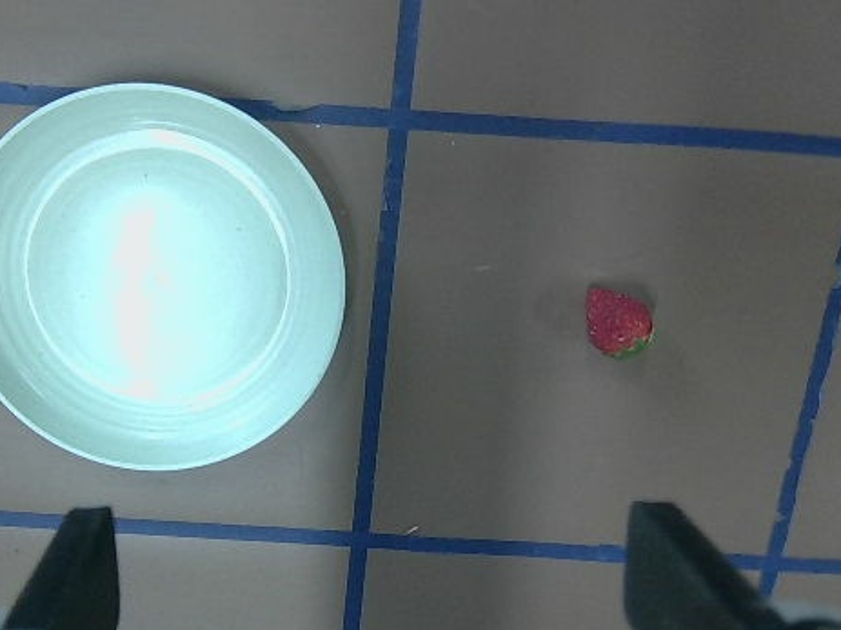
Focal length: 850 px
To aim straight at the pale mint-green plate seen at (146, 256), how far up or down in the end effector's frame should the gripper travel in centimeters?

1.2 cm up.

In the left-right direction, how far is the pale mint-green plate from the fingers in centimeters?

10.1 cm to the left.

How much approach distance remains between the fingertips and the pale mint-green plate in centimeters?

Around 28.1 cm forward.

